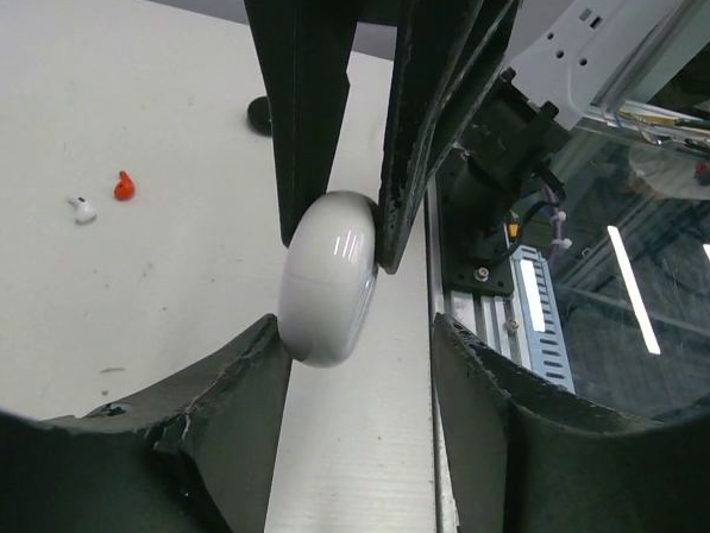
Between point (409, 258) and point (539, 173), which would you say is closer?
point (539, 173)

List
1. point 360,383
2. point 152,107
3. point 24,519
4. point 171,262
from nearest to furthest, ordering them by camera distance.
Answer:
point 24,519, point 360,383, point 171,262, point 152,107

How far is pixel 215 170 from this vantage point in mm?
451

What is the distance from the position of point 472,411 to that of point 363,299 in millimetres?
43

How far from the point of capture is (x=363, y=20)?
147mm

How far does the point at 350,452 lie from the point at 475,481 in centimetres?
26.1

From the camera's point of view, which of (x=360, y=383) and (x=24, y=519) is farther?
(x=360, y=383)

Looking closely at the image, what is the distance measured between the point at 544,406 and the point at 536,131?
0.33 m

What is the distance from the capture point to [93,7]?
56.0cm

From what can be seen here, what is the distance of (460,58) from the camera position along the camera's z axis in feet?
0.38

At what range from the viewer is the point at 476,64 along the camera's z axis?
13.7 cm

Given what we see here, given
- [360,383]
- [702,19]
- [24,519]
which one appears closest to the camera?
[24,519]

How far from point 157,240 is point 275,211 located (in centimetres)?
10.7

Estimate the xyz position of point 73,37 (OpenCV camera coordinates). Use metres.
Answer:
(-0.315, -0.256, 0.519)

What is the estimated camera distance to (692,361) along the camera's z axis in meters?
0.45

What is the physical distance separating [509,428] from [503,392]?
2.1 cm

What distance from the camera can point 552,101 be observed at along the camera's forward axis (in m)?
0.36

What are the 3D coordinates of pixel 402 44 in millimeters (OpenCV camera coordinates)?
(10, -46, 96)

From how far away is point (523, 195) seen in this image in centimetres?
41.2

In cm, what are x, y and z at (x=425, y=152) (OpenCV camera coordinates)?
(1.7, -2.8, 11.5)

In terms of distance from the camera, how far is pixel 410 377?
1.214 feet

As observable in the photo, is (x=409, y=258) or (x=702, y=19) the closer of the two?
(x=409, y=258)

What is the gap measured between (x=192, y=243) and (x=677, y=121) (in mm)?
757
